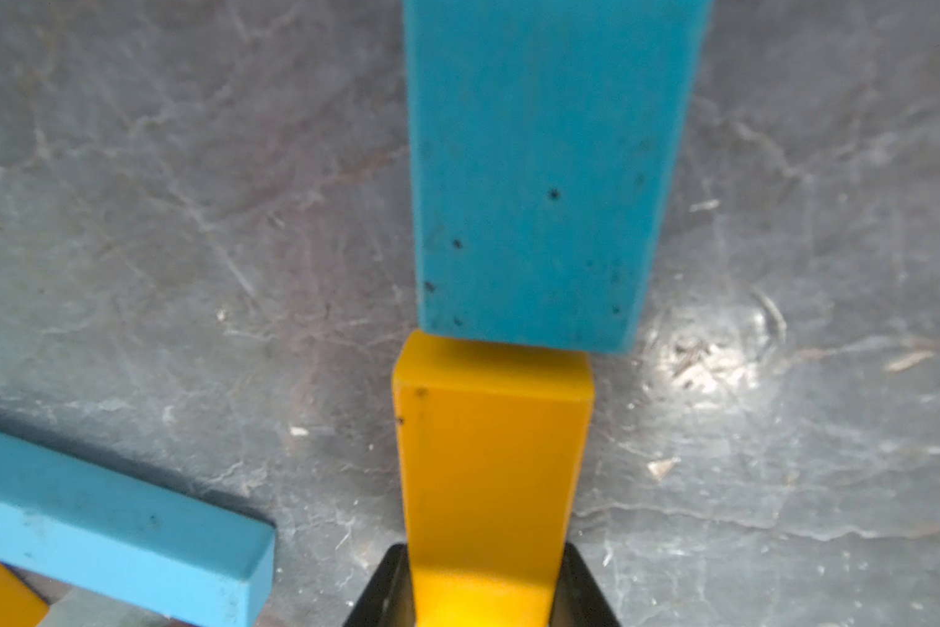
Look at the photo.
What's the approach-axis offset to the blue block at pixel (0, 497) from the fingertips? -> Estimated 0.7 cm.
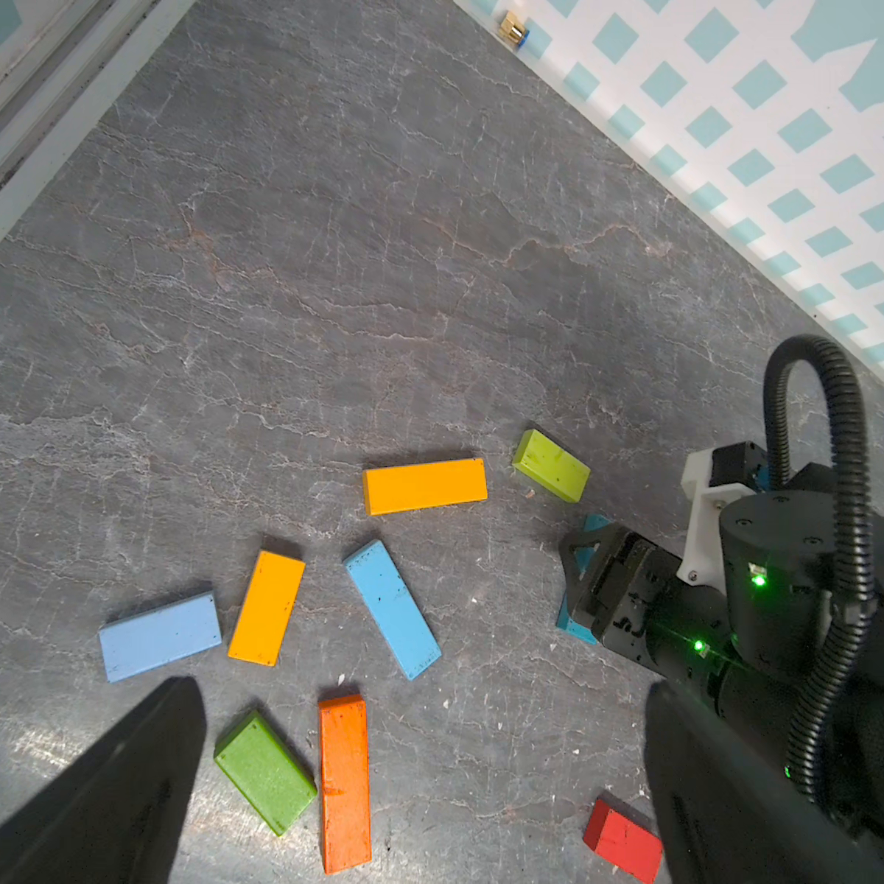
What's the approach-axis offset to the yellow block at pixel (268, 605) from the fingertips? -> Estimated 16.3 cm.
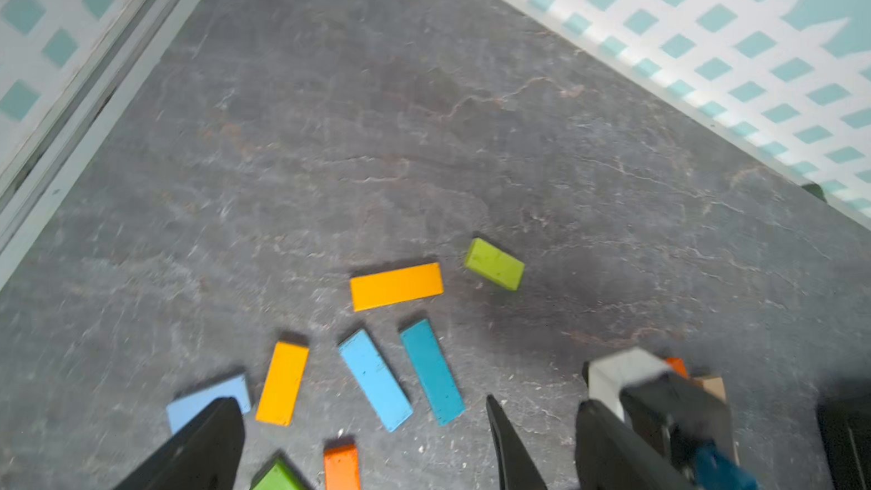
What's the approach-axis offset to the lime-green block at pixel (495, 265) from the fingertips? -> Estimated 26.3 cm.
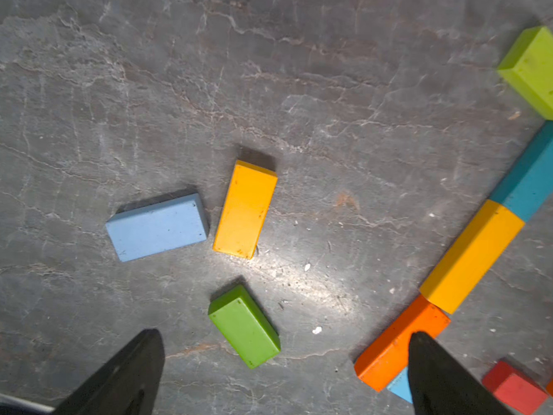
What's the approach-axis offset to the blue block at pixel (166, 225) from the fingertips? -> Estimated 9.2 cm.
